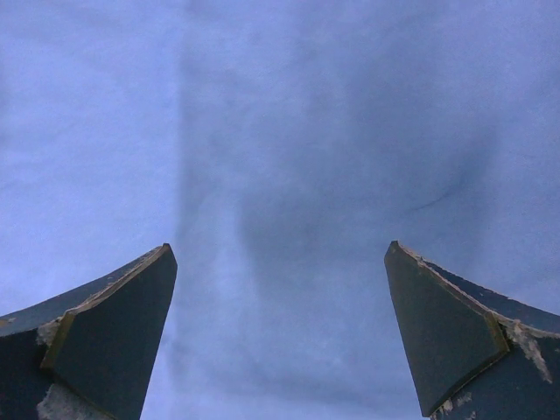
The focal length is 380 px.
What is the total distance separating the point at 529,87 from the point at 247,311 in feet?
0.544

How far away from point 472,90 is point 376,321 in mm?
114

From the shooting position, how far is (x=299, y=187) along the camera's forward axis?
0.184 m

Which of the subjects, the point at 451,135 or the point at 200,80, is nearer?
the point at 451,135

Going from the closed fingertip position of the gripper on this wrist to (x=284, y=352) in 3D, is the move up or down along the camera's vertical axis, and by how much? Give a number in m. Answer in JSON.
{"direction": "down", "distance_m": 0.053}

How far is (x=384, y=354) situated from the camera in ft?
0.582

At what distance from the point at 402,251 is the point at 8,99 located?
0.751 ft

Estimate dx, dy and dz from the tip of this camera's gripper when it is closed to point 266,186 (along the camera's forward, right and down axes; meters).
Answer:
(0.038, -0.006, -0.029)

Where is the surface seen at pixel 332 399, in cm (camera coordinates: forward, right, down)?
(18.2, 2.6, 9.2)

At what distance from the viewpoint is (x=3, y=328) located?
70mm

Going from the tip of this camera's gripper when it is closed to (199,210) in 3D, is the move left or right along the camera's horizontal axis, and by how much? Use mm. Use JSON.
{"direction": "left", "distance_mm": 41}

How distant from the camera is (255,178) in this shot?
188mm

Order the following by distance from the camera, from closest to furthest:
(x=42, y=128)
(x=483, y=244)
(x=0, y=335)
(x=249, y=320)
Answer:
(x=0, y=335) → (x=483, y=244) → (x=249, y=320) → (x=42, y=128)

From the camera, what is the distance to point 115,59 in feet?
0.664

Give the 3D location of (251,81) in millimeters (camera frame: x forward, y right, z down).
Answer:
(188, -14, -64)

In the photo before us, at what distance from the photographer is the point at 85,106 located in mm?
207

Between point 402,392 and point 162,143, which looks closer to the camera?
point 402,392

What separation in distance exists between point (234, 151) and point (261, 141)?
1.4 cm

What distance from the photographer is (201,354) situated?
0.637 ft

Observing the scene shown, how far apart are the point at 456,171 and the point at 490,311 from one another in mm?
103

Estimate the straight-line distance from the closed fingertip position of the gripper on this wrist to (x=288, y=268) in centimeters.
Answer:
3.8

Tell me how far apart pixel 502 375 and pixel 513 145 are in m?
0.128

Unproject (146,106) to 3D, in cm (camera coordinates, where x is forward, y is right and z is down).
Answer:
(19.9, -7.0, -5.5)

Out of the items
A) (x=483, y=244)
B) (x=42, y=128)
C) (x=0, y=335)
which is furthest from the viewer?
(x=42, y=128)

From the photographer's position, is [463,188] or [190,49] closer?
[463,188]

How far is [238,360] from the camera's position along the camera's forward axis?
19.1 cm

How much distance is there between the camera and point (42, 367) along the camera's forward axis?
6.8 centimetres
